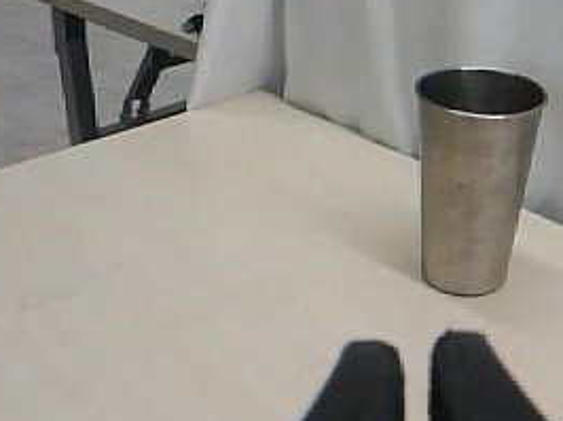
Depth to point (214, 379), please. (Unit: inches)
26.0 in

Work out whether point (151, 280) or point (98, 11) is the more distant one.
point (98, 11)

Could you estimate how far point (28, 125) is from the camera? (Unit: inches)
108.7 in

Point (183, 223) is less than 10 in from camera, true? Reply YES or NO.
NO

Tell me the distance between the camera and point (449, 17). (Unit: inches)
32.7 in

Depth to point (235, 223), please. (Unit: inches)
32.9 in

How far is point (214, 379) to point (28, 125)? (Unit: inches)
87.0 in

